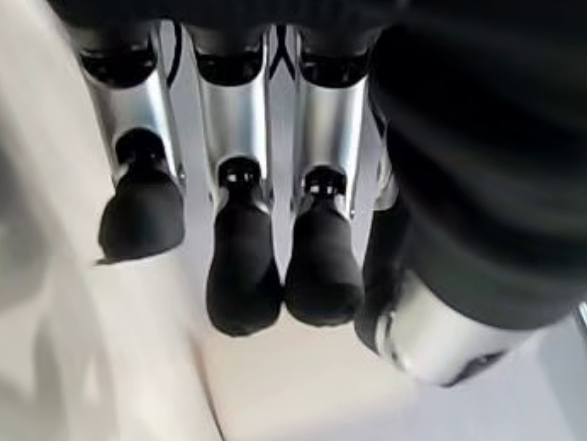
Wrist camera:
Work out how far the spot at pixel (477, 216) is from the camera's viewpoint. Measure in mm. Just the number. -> 61
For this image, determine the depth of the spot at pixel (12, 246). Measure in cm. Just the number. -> 13.7
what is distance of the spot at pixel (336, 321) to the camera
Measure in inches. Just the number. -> 5.1
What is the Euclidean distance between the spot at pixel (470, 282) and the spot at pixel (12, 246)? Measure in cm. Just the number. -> 11.7
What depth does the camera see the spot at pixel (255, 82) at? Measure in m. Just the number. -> 0.130
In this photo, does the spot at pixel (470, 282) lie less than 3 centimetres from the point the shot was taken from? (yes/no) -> no
